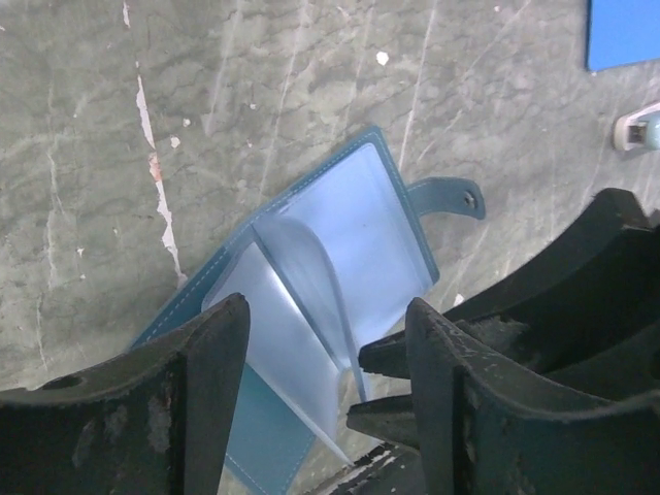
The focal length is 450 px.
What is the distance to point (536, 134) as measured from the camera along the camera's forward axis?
0.311 metres

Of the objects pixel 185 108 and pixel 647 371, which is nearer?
pixel 647 371

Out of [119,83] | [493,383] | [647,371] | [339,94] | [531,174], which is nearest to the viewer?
[493,383]

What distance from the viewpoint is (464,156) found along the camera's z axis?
0.270m

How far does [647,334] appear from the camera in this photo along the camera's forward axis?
108 mm

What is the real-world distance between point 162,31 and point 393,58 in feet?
0.372

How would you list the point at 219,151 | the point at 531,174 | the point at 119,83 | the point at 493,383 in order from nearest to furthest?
the point at 493,383 < the point at 119,83 < the point at 219,151 < the point at 531,174

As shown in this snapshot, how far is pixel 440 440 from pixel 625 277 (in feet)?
0.301

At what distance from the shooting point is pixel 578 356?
6.33 inches

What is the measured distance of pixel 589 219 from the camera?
0.145 meters

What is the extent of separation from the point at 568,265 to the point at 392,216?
0.110m

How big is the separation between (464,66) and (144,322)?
21.7 centimetres

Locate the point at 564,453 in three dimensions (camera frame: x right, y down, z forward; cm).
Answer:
(2.6, 2.3, 4.8)

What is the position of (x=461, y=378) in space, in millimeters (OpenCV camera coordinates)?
(24, 24, 80)

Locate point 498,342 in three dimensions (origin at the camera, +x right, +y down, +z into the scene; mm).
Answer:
(66, 37, 171)

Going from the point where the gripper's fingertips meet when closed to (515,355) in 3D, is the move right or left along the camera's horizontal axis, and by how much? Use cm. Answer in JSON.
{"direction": "right", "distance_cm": 7.5}

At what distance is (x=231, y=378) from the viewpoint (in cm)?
12.7

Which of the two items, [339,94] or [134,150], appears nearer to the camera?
[134,150]

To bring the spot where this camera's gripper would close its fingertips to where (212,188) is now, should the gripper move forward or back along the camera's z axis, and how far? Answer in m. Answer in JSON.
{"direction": "forward", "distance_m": 0.034}

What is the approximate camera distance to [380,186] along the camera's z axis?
234 millimetres

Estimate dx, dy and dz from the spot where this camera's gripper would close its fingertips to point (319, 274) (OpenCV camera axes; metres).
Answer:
(-0.004, -0.005, 0.073)

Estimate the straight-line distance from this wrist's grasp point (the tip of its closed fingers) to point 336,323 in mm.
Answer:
86

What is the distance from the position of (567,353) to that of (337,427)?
0.441 feet

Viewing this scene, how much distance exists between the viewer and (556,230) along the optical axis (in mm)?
352

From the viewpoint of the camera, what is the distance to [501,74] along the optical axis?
0.908 feet

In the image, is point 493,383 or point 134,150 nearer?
point 493,383

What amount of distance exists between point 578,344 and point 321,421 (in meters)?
0.136
